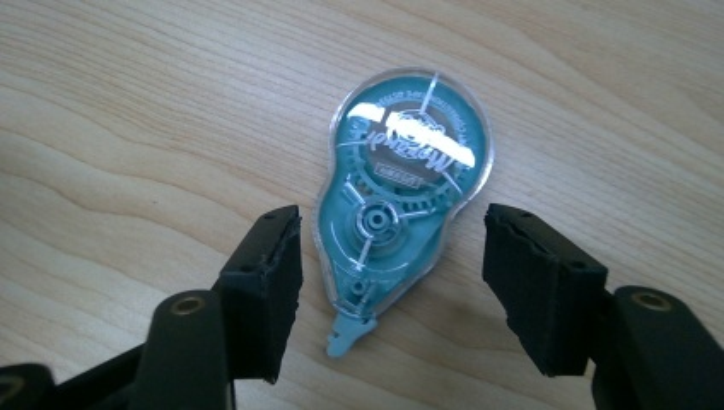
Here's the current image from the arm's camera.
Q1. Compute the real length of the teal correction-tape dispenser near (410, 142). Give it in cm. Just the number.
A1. 7.7

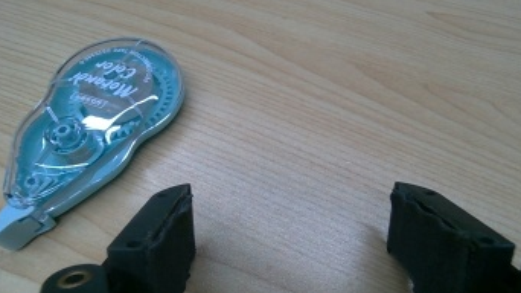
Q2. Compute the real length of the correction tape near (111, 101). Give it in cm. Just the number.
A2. 8.2

